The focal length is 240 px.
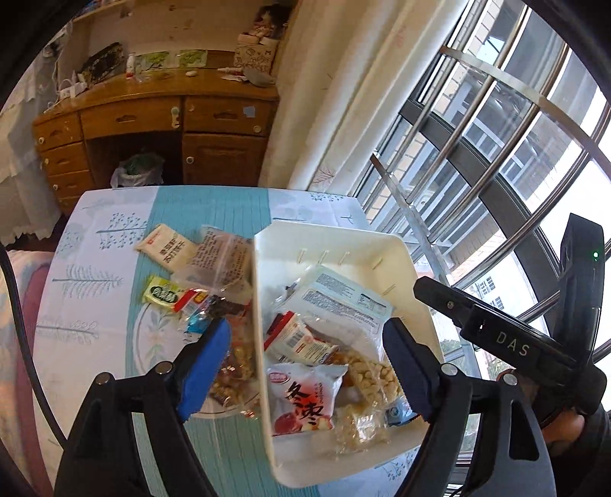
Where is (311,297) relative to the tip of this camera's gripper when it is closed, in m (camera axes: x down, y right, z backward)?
(0.015, 0.010, -0.177)

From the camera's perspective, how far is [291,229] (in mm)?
326

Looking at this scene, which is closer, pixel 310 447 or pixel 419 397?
pixel 419 397

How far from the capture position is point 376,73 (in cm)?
26.7

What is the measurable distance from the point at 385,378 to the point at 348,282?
0.518ft

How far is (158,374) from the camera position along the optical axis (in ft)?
0.222

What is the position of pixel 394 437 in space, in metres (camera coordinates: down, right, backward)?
(0.239, 0.121, -0.231)

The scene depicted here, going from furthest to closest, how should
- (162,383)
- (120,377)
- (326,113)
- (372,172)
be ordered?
(372,172) → (326,113) → (120,377) → (162,383)

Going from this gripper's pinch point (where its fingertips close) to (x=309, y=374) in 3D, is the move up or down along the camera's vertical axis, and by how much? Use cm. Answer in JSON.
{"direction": "down", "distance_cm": 9.2}

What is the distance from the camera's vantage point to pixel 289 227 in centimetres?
32.3

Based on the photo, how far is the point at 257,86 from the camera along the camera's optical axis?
737 mm

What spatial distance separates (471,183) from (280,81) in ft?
2.523

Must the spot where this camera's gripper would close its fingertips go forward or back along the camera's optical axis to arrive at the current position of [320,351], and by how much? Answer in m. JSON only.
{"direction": "forward", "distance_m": 0.141}

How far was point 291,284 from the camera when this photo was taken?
36.0cm

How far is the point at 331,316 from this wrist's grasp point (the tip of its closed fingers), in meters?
0.162

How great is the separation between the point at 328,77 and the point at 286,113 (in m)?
0.114

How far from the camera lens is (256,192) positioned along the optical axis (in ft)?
1.511

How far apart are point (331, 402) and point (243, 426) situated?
0.377ft

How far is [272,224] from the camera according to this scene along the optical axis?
0.314 meters

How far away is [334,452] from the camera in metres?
0.213

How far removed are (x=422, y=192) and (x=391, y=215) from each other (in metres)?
0.115

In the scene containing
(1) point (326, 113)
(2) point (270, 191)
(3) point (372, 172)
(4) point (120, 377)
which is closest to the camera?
(4) point (120, 377)

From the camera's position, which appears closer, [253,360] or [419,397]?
[419,397]

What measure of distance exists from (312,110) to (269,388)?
0.448 m

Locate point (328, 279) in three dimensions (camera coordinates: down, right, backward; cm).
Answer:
(3.0, 3.7, -35.1)

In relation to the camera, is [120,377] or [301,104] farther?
[301,104]

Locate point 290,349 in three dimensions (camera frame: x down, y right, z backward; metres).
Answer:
(0.112, -0.016, -0.276)
